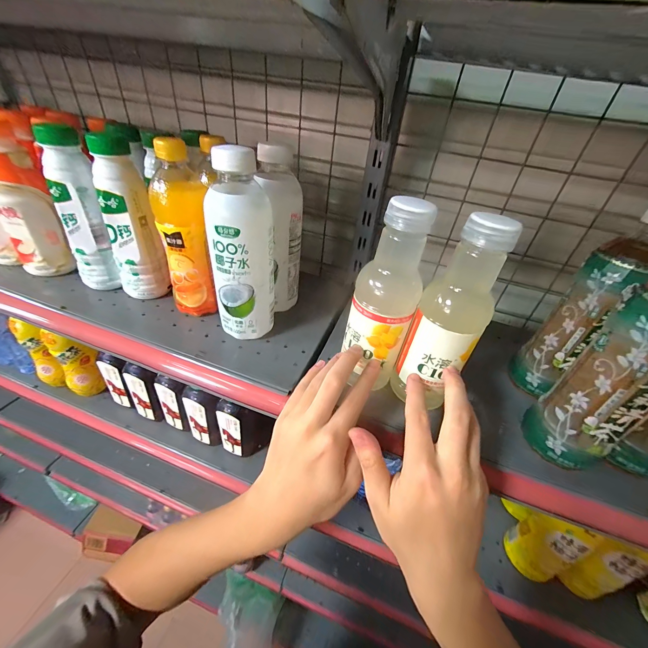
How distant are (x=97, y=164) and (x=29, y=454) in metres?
1.778

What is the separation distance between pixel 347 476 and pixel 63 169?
463 millimetres

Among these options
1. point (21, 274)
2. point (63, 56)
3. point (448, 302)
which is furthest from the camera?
point (63, 56)

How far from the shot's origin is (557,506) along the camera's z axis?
28.1 centimetres

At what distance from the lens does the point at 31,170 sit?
0.391m

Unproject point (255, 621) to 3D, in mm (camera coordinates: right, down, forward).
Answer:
(-232, 1007, 988)

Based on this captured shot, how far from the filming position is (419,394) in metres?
0.273

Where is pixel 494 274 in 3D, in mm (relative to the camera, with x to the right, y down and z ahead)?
(142, -42, 243)

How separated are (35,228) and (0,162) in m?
0.083

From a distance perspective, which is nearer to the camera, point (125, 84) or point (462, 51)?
point (462, 51)

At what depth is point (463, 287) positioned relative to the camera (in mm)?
256

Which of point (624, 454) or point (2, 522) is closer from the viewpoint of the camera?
point (624, 454)

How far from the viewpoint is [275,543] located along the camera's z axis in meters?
0.254

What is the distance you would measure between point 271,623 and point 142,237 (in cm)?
125.8

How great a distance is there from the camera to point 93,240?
15.41 inches

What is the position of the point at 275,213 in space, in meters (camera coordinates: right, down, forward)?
(-0.057, -0.130, 0.342)

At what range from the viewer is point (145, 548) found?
1.043 feet

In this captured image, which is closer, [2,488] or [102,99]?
[102,99]

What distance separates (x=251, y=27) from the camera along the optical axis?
1.345 ft

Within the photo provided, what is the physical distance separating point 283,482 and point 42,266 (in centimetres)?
48.3

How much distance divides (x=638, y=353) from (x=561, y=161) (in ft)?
1.162

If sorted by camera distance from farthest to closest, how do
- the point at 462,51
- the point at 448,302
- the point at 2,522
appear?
1. the point at 2,522
2. the point at 462,51
3. the point at 448,302

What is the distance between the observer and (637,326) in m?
0.211
